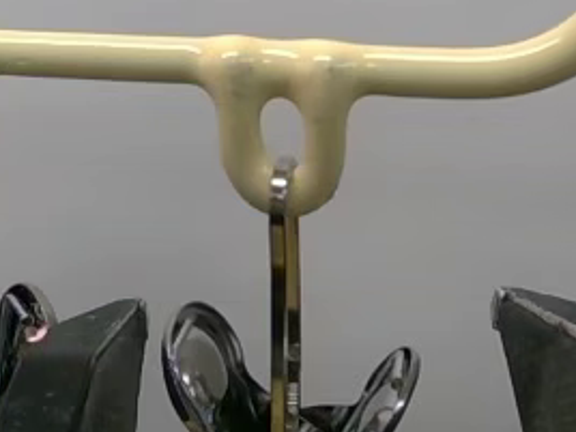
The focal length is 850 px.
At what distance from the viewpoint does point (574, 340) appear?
0.087 metres

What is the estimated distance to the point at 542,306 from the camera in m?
0.098

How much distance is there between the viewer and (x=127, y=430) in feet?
0.293

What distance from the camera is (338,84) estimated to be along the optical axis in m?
0.125

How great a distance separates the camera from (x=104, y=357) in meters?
0.083
